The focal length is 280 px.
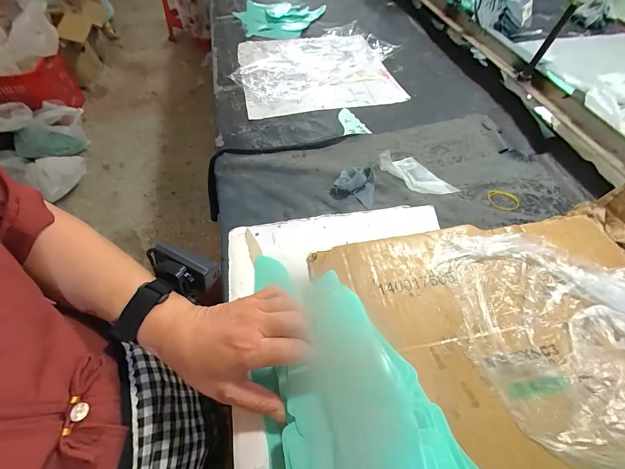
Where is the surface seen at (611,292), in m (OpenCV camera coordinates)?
(0.348, 0.067, 0.327)

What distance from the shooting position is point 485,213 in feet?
1.362

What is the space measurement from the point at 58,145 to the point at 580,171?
189.0 cm

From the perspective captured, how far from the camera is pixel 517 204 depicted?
423mm

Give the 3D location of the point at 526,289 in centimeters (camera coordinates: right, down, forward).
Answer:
(25.3, 6.5, 33.1)

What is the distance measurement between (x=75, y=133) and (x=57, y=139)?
0.307 ft

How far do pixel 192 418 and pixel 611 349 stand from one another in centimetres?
46.6

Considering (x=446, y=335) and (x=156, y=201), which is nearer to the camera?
(x=446, y=335)

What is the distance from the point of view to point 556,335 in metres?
0.312

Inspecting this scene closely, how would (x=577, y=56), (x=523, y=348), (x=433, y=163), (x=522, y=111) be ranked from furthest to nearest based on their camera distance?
(x=577, y=56) → (x=522, y=111) → (x=433, y=163) → (x=523, y=348)

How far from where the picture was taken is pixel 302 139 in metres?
0.490

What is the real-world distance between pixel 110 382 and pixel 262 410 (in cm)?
13.2

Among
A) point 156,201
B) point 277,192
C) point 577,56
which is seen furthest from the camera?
point 156,201

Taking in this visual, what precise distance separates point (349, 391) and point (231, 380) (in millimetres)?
108

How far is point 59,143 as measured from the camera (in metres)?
1.331

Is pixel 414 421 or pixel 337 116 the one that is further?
pixel 337 116

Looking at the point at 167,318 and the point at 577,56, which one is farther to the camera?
the point at 577,56

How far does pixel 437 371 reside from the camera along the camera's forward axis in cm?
29.6

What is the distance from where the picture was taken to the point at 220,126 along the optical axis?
52.9 centimetres

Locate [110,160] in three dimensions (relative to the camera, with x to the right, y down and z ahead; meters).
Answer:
(-1.079, -0.397, 1.498)

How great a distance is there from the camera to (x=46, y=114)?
1390 millimetres

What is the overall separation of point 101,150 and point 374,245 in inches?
69.37

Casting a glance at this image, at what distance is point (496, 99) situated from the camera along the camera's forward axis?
22.28 inches
